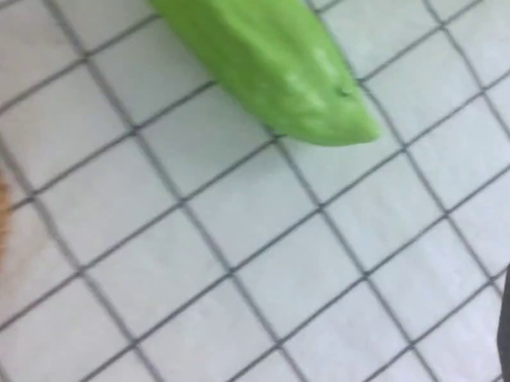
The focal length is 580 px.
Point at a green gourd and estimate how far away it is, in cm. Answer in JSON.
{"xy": [254, 54], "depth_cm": 24.1}
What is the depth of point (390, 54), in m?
0.295
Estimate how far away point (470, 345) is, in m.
0.283
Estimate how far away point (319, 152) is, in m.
0.283
